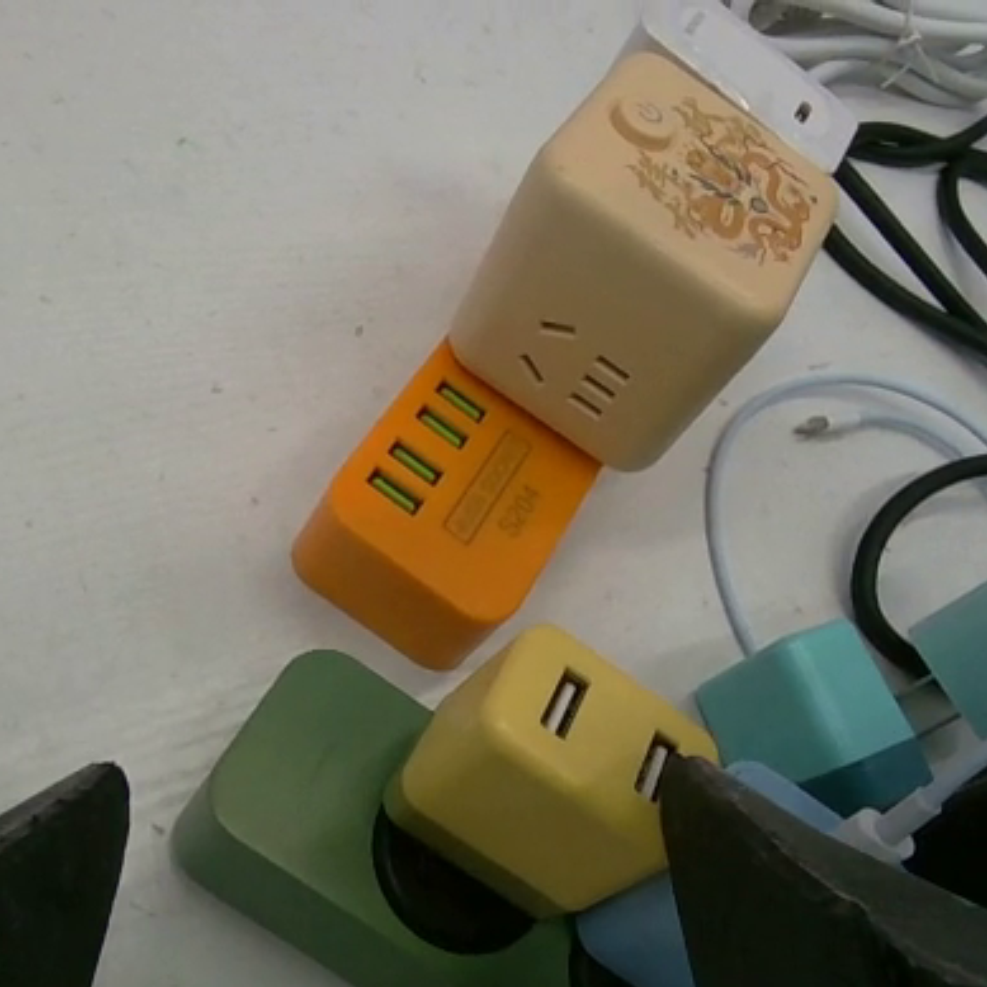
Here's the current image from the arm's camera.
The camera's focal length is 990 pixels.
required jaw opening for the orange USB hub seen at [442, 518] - 0.048 m.
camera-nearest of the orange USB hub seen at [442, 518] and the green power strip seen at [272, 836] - The green power strip.
